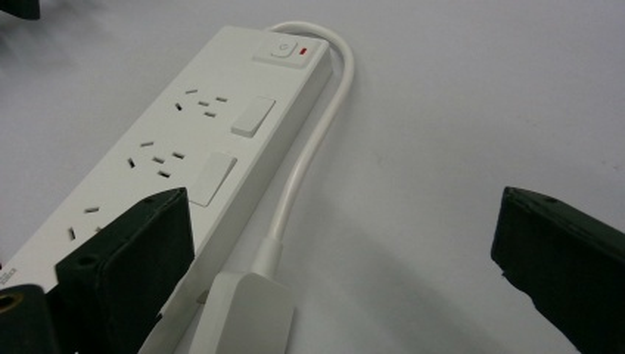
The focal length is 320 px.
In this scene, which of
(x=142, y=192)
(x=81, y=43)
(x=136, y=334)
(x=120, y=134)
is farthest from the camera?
(x=81, y=43)

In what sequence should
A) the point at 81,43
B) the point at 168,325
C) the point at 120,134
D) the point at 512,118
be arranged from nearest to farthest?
the point at 168,325 → the point at 512,118 → the point at 120,134 → the point at 81,43

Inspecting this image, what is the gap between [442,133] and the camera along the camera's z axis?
188mm

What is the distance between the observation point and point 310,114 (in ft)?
0.69

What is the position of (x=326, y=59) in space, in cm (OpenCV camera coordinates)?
(1.0, -7.7, 21.1)

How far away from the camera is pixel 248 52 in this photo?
0.701 ft

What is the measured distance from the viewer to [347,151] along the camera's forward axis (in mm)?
189

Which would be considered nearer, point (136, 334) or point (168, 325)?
point (136, 334)

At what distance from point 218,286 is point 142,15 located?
306 mm

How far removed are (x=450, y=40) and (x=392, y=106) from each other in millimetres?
80

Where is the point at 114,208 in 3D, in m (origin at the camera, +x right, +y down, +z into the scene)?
(-0.097, 0.016, 0.156)

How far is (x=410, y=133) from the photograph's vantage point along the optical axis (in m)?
0.19

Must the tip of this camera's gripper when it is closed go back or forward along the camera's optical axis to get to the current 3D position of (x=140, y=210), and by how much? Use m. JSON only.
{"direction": "back", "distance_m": 0.036}

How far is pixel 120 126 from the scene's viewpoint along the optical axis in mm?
225

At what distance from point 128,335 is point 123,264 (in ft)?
0.05

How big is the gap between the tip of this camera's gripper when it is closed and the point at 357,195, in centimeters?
6.2

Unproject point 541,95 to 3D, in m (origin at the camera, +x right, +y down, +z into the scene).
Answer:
(0.141, -0.050, 0.195)

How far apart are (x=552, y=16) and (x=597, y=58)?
50 mm

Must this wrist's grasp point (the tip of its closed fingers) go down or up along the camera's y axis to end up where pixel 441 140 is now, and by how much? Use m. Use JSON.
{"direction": "up", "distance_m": 0.027}

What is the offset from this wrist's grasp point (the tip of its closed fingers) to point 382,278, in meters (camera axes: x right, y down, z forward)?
(0.023, 0.040, 0.034)

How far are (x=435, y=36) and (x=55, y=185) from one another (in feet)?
0.92

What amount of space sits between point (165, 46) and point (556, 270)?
303mm

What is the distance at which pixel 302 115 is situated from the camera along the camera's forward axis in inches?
7.85

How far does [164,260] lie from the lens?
0.08 metres

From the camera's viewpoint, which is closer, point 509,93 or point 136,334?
point 136,334

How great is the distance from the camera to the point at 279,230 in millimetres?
141
